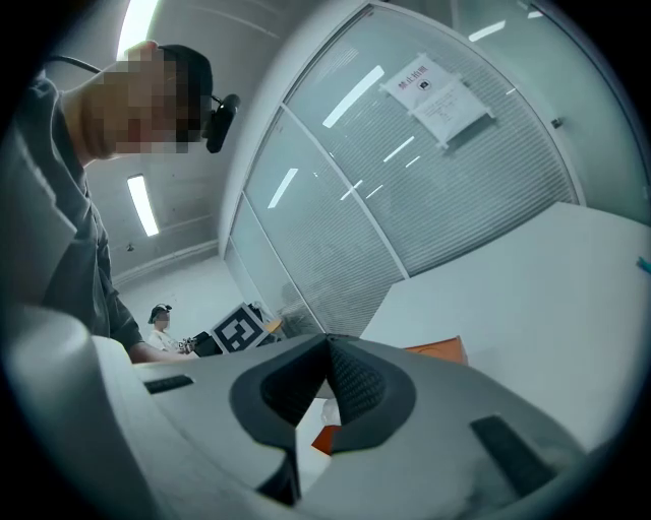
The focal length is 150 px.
Prompt: Which one is deeper in the image, the point at (400,213) or the point at (190,240)?
Response: The point at (190,240).

Prompt: distance camera the point at (363,314)
(in meters)
Response: About 1.2 m.

Prompt: the point at (212,317) or the point at (211,234) nearer to camera
Response: The point at (212,317).

Prompt: Find the depth of the point at (404,339). (in meters)
Response: About 0.4 m.

Prompt: How far is the point at (278,272) from where the picture was taken in meters?
Response: About 1.8 m.

Prompt: Determine the distance from the point at (190,240) to the point at (278,272). (in meters)
Response: About 2.9 m.

